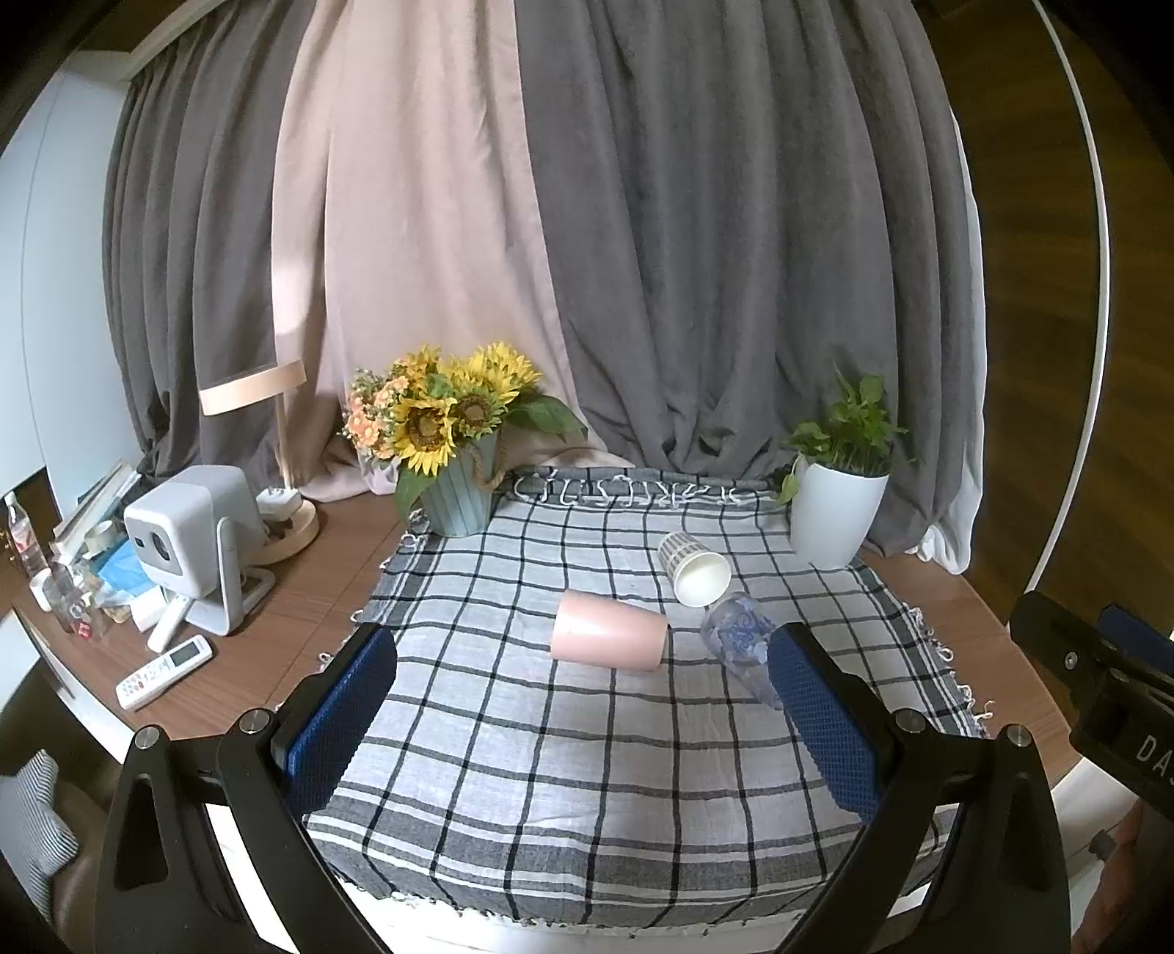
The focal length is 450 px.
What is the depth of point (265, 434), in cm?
79.7
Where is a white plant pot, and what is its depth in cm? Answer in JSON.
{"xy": [837, 514], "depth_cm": 53.8}
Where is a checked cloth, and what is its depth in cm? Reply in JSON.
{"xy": [588, 771], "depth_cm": 33.0}
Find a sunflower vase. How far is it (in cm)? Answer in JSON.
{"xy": [459, 500], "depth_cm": 62.8}
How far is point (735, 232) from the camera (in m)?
0.534
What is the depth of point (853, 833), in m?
0.240
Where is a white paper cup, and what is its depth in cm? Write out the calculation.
Pixel: (694, 569)
Endpoints: (674, 595), (706, 546)
Span in the image = √((706 − 674)² + (595 − 546)²) = 59 px
True span ≈ 6.9 cm
Depth = focal length × true span ÷ span in the image = 450 × 6.9 ÷ 59 = 52.6 cm
